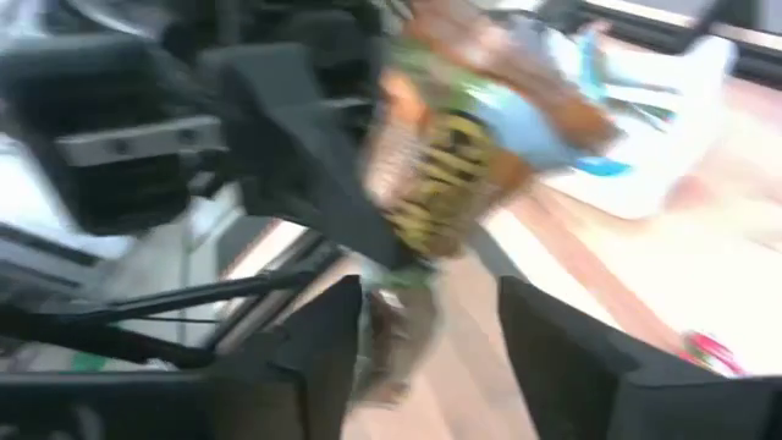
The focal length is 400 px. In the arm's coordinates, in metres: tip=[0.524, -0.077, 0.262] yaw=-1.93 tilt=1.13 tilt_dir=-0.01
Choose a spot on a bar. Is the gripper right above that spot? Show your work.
Bar: pixel (460, 159)
Going straight down, the gripper lands at: (431, 290)
Error right in the picture ≈ 0.026 m
Error up in the picture ≈ 0.012 m
Picture right, in the arm's axes = (cos(yaw), sin(yaw)) = (cos(-1.93), sin(-1.93)) = (-0.352, -0.936)
Picture up, in the arm's axes = (-sin(yaw), cos(yaw)) = (0.936, -0.352)
Move = error right × picture right + error up × picture up = 0.026 × (-0.352, -0.936) + 0.012 × (0.936, -0.352) = (0.002, -0.029) m
New position = tip + move = (0.524, -0.077) + (0.002, -0.029) = (0.526, -0.106) m
Distance to move = √(0.002² + (-0.029)²) = 0.029 m
Lined up (within 0.02 m)? 0.029 ≥ 0.02, so no
